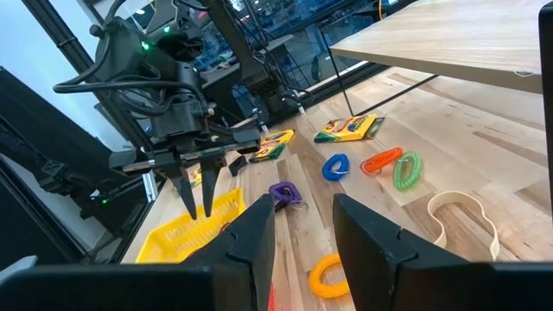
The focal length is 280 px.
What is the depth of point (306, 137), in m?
0.580
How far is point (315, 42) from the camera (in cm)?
347.4
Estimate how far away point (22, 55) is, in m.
2.434
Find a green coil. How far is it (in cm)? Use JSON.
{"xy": [403, 184], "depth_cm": 32.8}
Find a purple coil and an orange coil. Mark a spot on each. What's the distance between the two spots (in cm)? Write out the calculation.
Purple coil: at (290, 195), depth ~ 41.0 cm
Orange coil: at (384, 158), depth ~ 37.9 cm
Gap across the image ~ 13.8 cm
Depth gap = 41.0 - 37.9 = 3.1 cm
Straight-line distance = sqrt(gap across the image**2 + depth gap**2) = sqrt(13.8**2 + 3.1**2) = 14.1 cm
